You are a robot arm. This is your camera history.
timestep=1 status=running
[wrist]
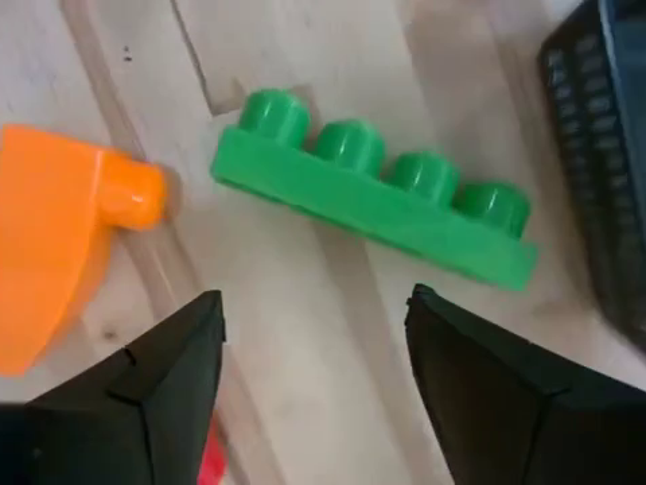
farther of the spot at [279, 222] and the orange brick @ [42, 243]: the spot at [279, 222]
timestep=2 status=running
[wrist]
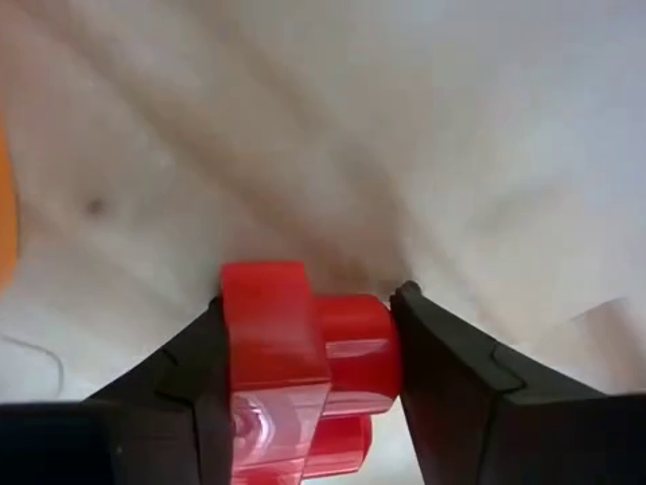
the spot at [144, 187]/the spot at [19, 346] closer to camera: the spot at [144, 187]
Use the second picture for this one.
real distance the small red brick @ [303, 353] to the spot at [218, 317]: 1.8 centimetres
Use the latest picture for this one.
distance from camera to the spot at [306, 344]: 8.5 centimetres
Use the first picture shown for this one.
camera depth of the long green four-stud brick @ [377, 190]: 16.1 centimetres
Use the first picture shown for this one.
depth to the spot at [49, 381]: 19.0 centimetres
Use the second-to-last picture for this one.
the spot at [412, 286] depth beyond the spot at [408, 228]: 3.8 centimetres
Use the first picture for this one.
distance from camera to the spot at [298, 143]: 16.5 centimetres
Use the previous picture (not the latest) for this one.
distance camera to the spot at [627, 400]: 6.2 centimetres
